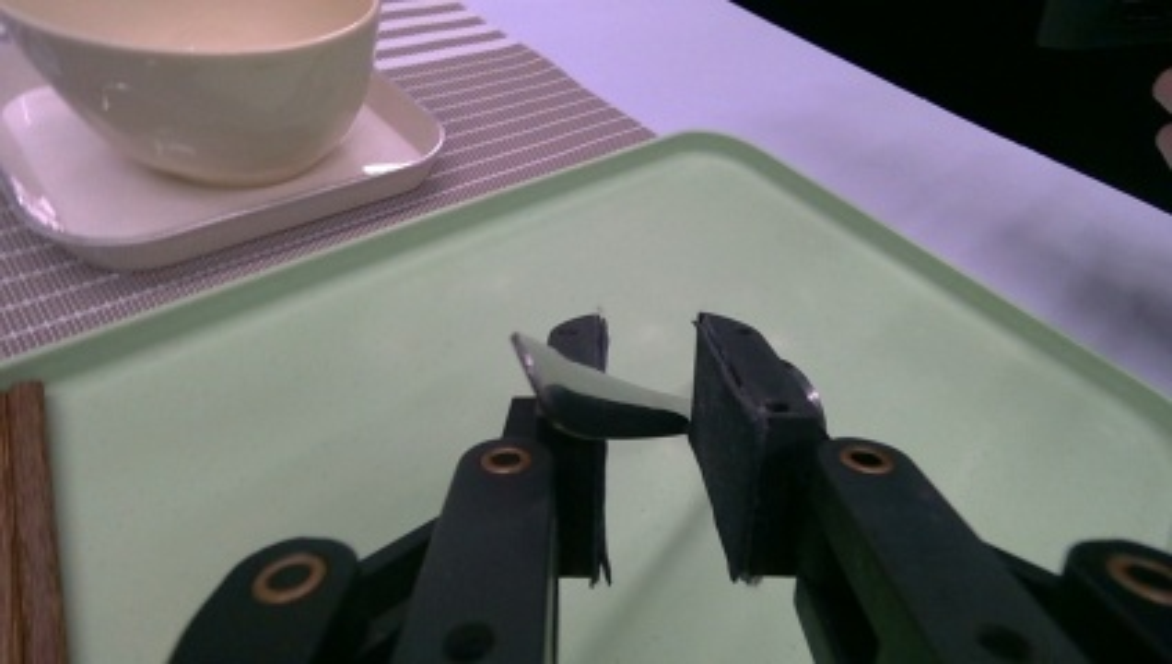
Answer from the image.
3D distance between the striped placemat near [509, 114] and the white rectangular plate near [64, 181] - 0.195 m.
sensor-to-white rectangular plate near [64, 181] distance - 0.223 m.
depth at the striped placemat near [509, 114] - 0.325 m.
